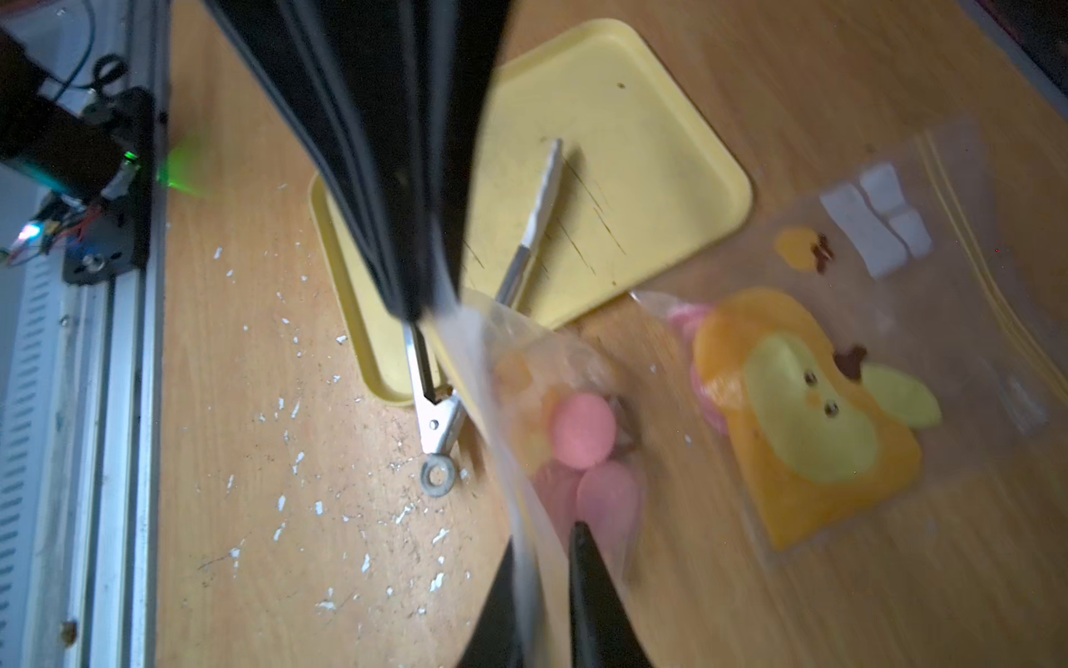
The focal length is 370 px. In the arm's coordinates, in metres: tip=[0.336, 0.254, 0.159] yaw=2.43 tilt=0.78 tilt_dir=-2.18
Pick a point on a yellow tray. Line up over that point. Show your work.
Yellow tray: at (654, 184)
Where the gripper would land: (565, 495)
Offset right in the image: about 0.070 m
Offset up in the image: about 0.207 m
Image right, in the arm's axes = (cos(yaw), sin(yaw)) = (cos(2.43), sin(2.43)) = (-0.757, 0.653)
Image up, in the arm's axes = (-sin(yaw), cos(yaw)) = (-0.653, -0.757)
Move = offset right * image right + offset up * image up = 0.070 * (-0.757, 0.653) + 0.207 * (-0.653, -0.757) = (-0.188, -0.111) m
Goal = tip + move = (0.336, 0.254) + (-0.188, -0.111) = (0.148, 0.143) m
Length of the move = sqrt((-0.188)^2 + (-0.111)^2) = 0.218 m
Already lined up (within 0.02 m)? 0.218 >= 0.02, so no
